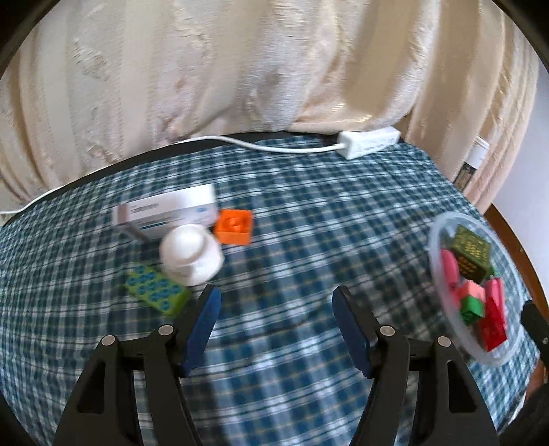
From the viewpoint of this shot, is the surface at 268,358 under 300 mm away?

Yes

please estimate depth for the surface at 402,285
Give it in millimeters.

190 mm

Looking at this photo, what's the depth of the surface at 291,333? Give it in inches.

6.3 in

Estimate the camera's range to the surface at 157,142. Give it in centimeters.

32.9 cm

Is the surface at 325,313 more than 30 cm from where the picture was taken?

No

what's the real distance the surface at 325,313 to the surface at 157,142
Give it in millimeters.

391 mm

